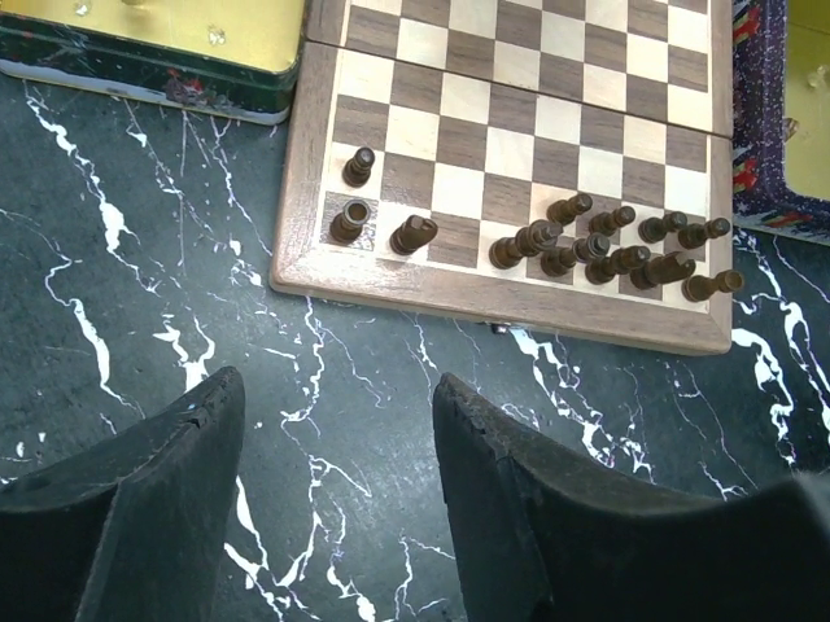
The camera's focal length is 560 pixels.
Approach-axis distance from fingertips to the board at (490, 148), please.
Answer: 20.8 cm
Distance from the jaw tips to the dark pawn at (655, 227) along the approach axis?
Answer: 17.6 cm
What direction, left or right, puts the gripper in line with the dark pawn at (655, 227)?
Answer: right
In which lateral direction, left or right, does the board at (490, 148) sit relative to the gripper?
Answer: right
